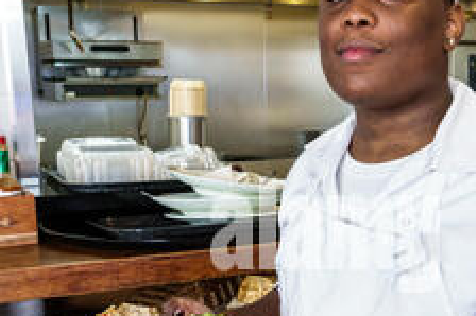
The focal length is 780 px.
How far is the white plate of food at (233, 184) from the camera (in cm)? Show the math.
Opposite edges: (171, 173), (283, 182)
Physical size: about 30.9 cm
Size in the image = sqrt((283 - 171)^2 + (182 - 173)^2) = 112 px
Distance from the camera = focal length * physical size / size in the image = 780 * 30.9 / 112 = 215.2 cm
